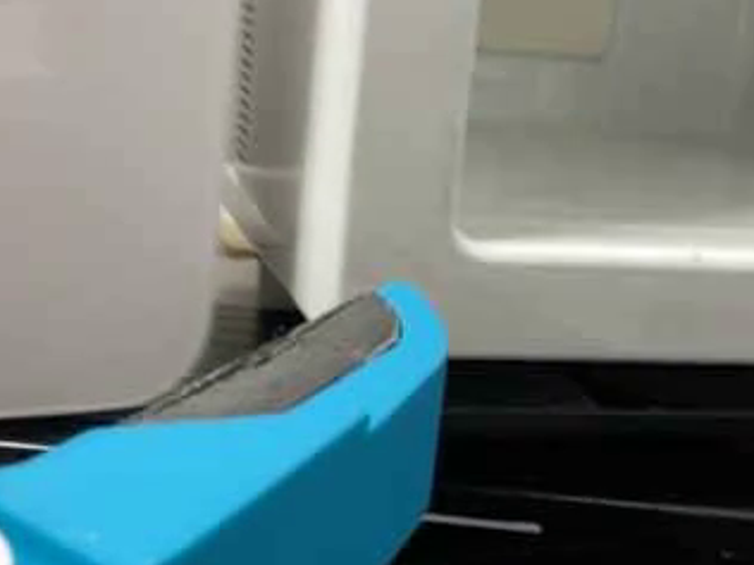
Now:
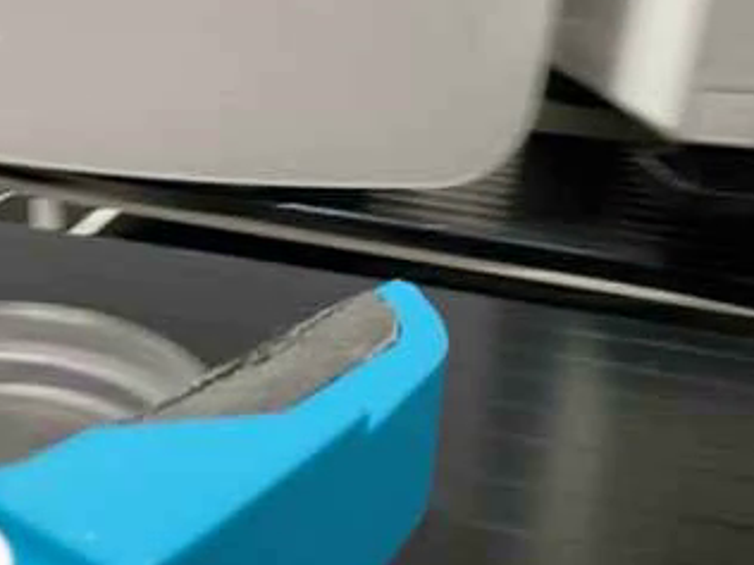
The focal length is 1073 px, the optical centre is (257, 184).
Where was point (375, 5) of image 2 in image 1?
[39, 228]
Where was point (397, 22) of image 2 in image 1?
[63, 243]
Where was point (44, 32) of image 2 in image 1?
out of view
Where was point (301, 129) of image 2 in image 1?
out of view
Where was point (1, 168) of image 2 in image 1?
out of view
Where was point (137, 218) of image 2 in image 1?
out of view
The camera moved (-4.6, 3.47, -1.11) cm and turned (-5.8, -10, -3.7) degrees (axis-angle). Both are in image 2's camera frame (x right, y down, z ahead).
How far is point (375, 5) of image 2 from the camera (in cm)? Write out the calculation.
In image 1: (39, 228)
Lens distortion: small
With the camera's turn undone = (39, 228) rotated by (5.8, 10, 3.7) degrees = (230, 111)
Disparity in x = 230 - 375 = -145 px
Pixels from centre = 230 - 257 = -27 px
Depth = (focal length * move right - pixels from centre * move ahead) / disparity = (1073 * (-4.6) - (-27) * (-1.11)) / (-145) = (-4935.8 - 29.97) / (-145) = -4965.77 / (-145) = 34.2 cm
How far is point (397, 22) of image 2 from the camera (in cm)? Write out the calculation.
In image 1: (63, 243)
Lens distortion: small
With the camera's turn undone = (63, 243) rotated by (5.8, 10, 3.7) degrees = (253, 128)
Disparity in x = 253 - 397 = -144 px
Pixels from centre = 253 - 257 = -4 px
Depth = (focal length * move right - pixels from centre * move ahead) / disparity = (1073 * (-4.6) - (-4) * (-1.11)) / (-144) = (-4935.8 - 4.44) / (-144) = -4940.24 / (-144) = 34.3 cm
